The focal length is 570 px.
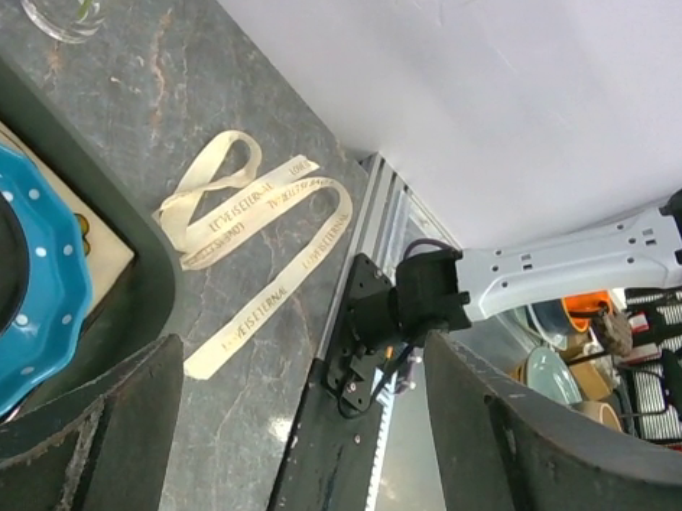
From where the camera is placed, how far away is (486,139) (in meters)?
0.818

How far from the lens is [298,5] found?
0.725 m

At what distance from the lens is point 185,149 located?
0.561 meters

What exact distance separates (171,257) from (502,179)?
583 millimetres

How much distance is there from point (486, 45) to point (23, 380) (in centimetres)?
64.3

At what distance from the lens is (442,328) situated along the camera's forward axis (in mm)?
571

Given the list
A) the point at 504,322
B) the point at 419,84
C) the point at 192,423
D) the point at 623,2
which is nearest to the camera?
the point at 192,423

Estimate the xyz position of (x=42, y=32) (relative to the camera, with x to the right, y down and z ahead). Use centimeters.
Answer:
(-25.8, -19.3, 47.7)

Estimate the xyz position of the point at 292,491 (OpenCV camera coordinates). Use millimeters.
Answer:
(-44, 216, 508)

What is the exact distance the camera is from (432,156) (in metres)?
0.855

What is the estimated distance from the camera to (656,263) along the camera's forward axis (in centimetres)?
49.8

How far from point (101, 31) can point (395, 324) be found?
41.5 centimetres

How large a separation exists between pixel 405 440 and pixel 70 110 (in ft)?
1.636

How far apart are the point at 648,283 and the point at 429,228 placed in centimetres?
42.5

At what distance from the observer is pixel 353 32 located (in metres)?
0.740

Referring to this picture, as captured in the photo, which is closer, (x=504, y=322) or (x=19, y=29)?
(x=19, y=29)

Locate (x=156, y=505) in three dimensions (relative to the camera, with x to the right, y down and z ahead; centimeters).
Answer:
(-4.1, 5.5, 12.1)

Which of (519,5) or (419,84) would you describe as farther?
(419,84)

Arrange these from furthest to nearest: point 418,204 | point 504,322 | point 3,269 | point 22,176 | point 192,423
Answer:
1. point 504,322
2. point 418,204
3. point 192,423
4. point 22,176
5. point 3,269

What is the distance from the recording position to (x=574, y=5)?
0.670 m

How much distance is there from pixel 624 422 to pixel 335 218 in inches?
145.93

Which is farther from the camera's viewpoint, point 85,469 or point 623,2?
point 623,2

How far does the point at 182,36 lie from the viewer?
62.0 centimetres
